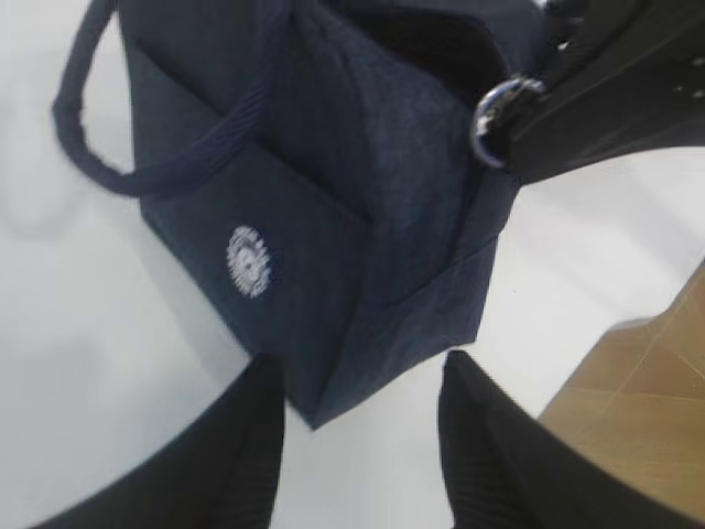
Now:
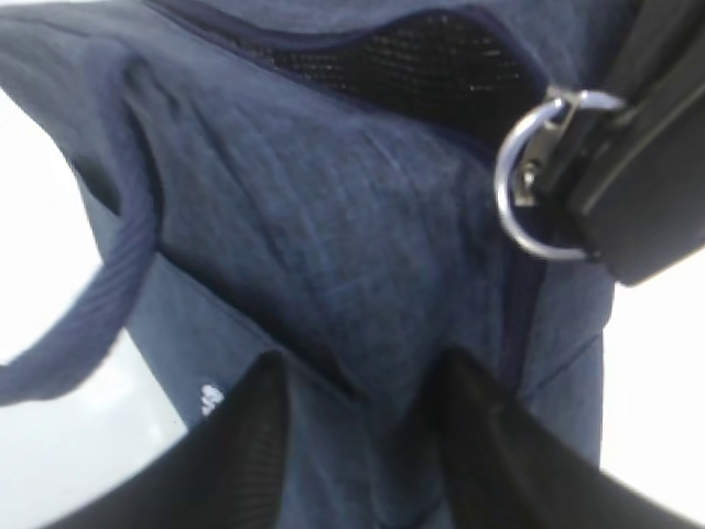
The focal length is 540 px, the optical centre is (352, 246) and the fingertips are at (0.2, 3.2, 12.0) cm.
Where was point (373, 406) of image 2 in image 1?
[381, 225]
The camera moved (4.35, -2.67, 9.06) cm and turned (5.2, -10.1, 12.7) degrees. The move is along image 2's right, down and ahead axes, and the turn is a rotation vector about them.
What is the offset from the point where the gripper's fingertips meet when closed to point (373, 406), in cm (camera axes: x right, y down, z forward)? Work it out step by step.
Match in image 1: (381, 225)
Lens distortion: small
Corrected for the turn = (381, 225) rotated by (-5.2, 10.1, -12.7) degrees = (478, 257)
Parallax in y = 257 - 406 = -149 px
Pixels from centre = 257 - 246 = 11 px
Depth = (focal length * move down - pixels from centre * move ahead) / parallax = (540 * (-2.67) - 11 * 9.06) / (-149) = (-1441.8 - 99.66) / (-149) = -1541.46 / (-149) = 10.3 cm
Right of the camera = (x - centre x) * depth / focal length = (373 - 352) * 10.3 / 540 = 0.4 cm
Down from the camera = (y - centre y) * depth / focal length = (406 - 246) * 10.3 / 540 = 3.1 cm
From the fingertips = (right, down, depth) - fingertips = (0.4, 3.1, 10.3) - (0.2, 3.2, 12.0) = (0.2, -0.1, -1.7) cm
Between the fingers? yes
